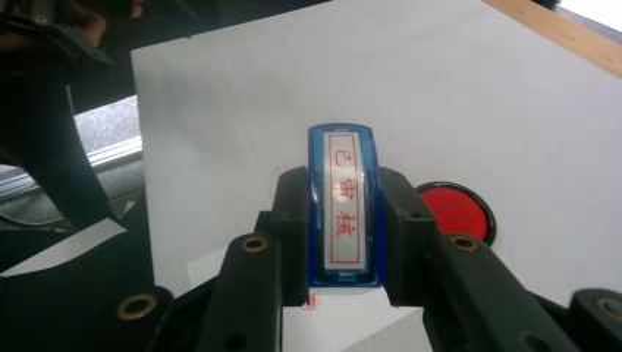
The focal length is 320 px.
i need the depth for the blue stamp at pixel (342, 201)
(Unit: centimetres) Answer: 8.8 centimetres.
From this vantage point, how far off is the spot at (261, 27)? (Unit: centimetres) Answer: 46.1 centimetres.
Camera-to-spot at (77, 25) range? (Unit: centimetres) Answer: 28.2 centimetres.
How far is the spot at (517, 260) from me, looking through this camera? (Unit: centimetres) Answer: 23.2 centimetres.
